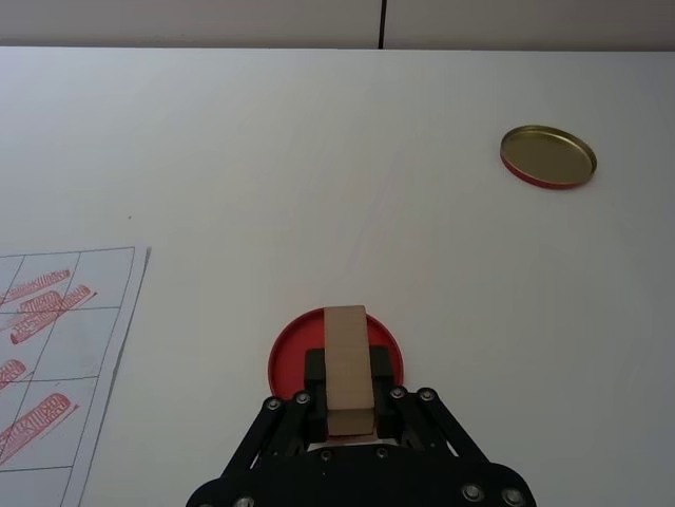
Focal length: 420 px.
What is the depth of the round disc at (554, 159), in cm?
29.3
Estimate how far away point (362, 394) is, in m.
0.157
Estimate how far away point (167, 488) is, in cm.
17.9
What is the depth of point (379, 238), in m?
0.263
